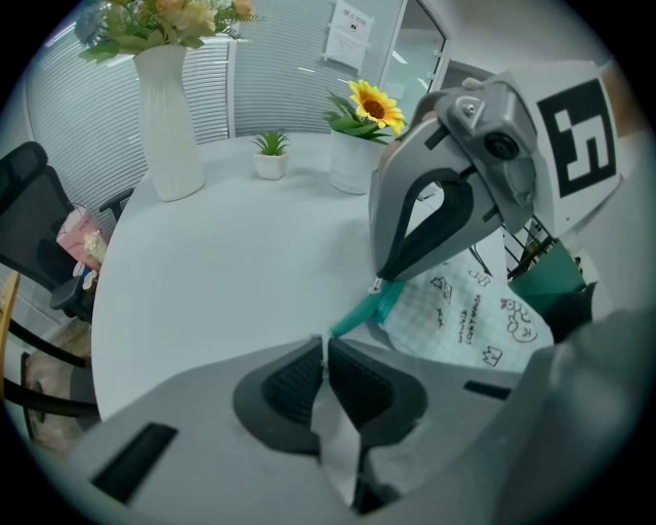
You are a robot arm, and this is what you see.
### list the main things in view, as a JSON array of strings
["white table", "tall white vase with flowers", "small potted succulent", "sunflower in a white pot", "knife with a teal handle", "white cloth with black doodles", "gray handheld gripper with a black-and-white marker", "black mesh chair", "pink bag", "window blinds"]

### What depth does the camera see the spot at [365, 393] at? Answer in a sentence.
The spot at [365, 393] sits about 6.0 centimeters away.

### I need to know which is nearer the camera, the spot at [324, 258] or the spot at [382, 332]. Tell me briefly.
the spot at [382, 332]

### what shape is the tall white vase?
It's a tall, roughly cylindrical shape that narrows a bit toward the neck.

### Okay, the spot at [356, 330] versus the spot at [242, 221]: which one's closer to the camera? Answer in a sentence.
The spot at [356, 330] is closest.

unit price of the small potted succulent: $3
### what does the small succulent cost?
The small succulent costs $3.

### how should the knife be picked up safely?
Grip it by the teal handle and keep the blade pointed away from people.

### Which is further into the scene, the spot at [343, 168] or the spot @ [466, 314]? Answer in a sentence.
I think the spot at [343, 168].

